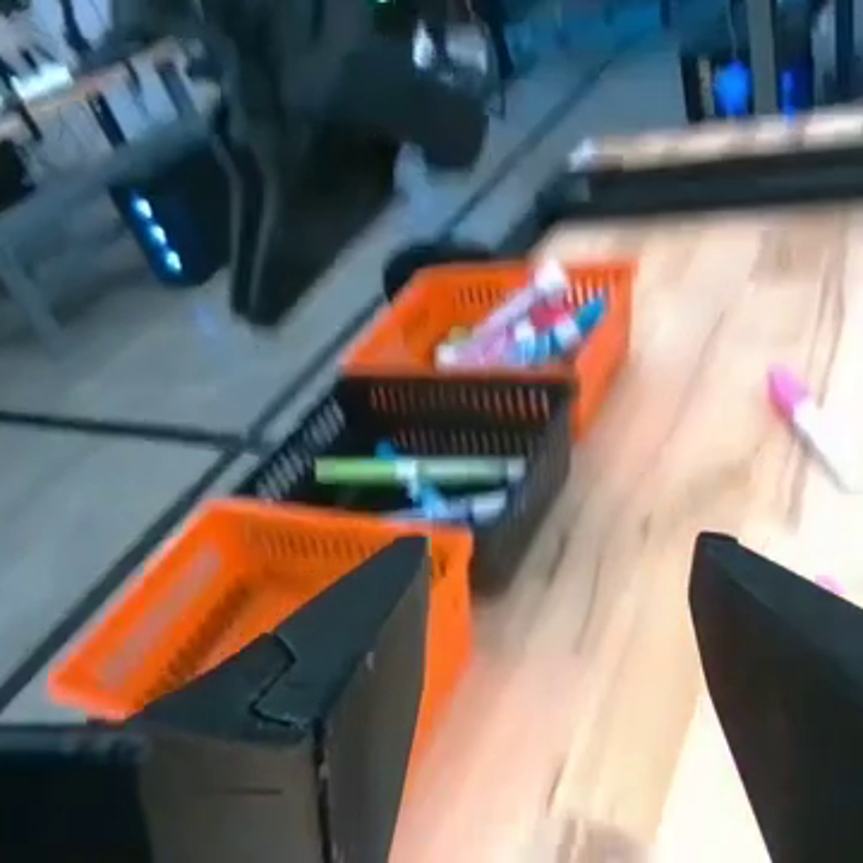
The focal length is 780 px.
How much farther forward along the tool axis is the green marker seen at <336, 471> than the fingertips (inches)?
12.0 in
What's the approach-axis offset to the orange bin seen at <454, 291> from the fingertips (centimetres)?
42.8 cm
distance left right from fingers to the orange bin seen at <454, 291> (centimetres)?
Left 3.9 cm
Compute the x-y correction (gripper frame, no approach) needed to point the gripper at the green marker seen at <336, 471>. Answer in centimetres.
Left 9.9 cm and down 10.9 cm
